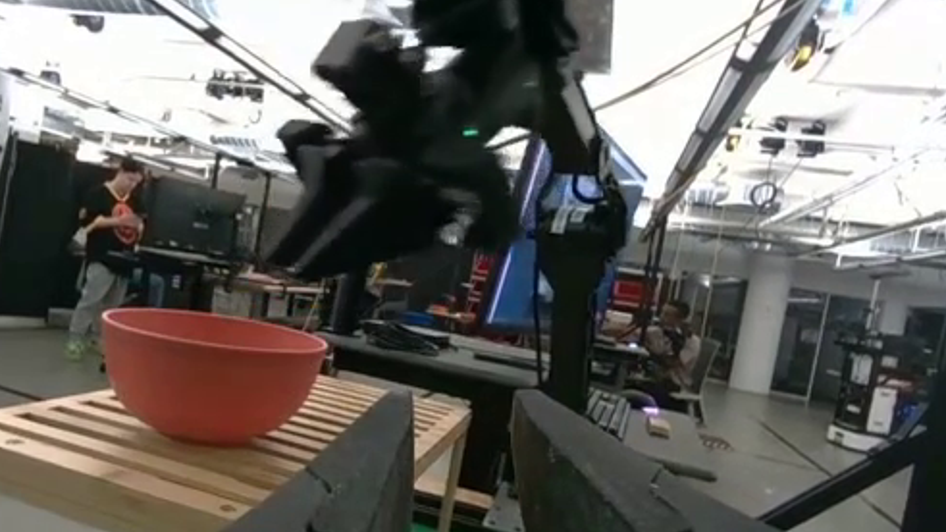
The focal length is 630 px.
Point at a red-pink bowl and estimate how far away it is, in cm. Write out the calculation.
Position in the image: (212, 367)
Edge pixels: (107, 363), (309, 392)
Span in the image = √((309 − 107)² + (392 − 363)²) = 204 px
Actual span ≈ 12.4 cm
Distance from the camera = focal length × actual span ÷ span in the image = 630 × 12.4 ÷ 204 = 38.3 cm
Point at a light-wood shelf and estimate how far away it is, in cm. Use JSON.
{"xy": [76, 444], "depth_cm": 36.3}
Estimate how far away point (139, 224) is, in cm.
476.5
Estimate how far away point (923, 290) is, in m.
4.474
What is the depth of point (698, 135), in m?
4.073
